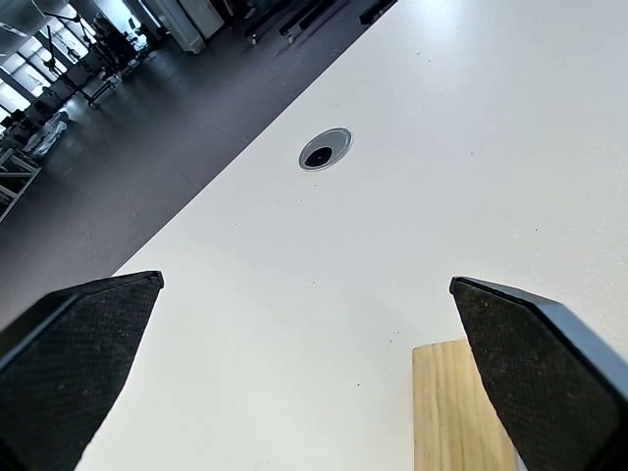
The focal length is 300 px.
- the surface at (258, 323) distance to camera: 223 millimetres
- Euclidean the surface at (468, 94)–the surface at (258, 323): 250 millimetres
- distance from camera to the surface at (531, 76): 224 millimetres
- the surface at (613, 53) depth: 198 millimetres
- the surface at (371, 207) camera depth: 231 millimetres
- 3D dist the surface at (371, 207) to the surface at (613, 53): 193 millimetres
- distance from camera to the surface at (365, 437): 150 millimetres
